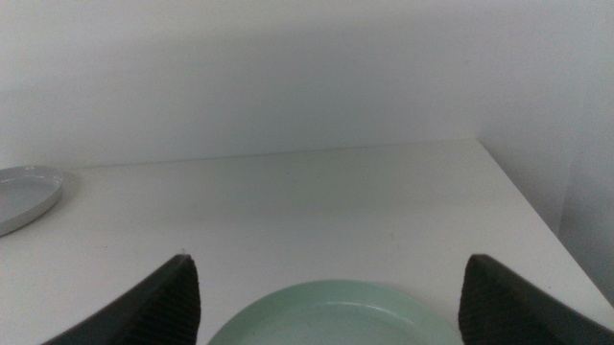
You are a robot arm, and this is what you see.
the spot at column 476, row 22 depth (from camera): 570 mm
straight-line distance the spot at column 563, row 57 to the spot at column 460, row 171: 213 mm
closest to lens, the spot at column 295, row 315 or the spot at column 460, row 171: The spot at column 295, row 315
